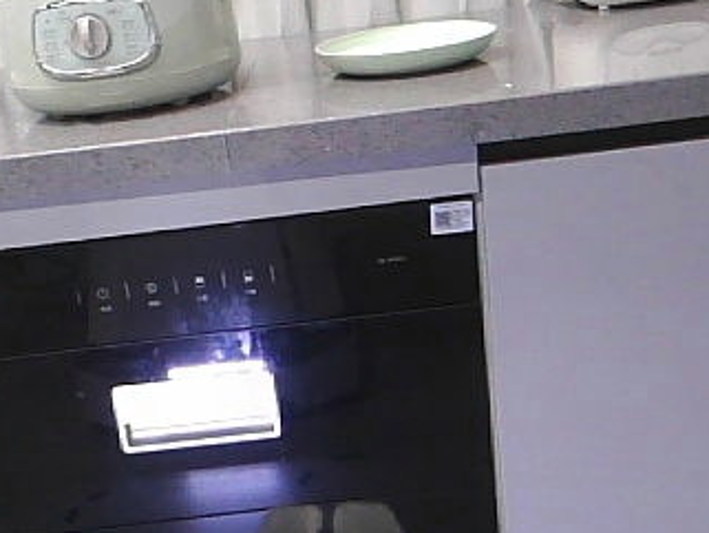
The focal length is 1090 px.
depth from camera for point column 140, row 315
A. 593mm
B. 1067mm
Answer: B. 1067mm
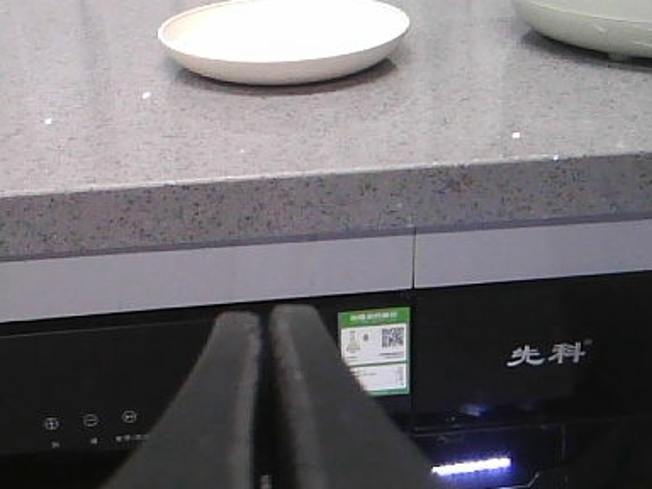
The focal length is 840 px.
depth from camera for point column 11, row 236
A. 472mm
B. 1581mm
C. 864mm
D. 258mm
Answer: A. 472mm
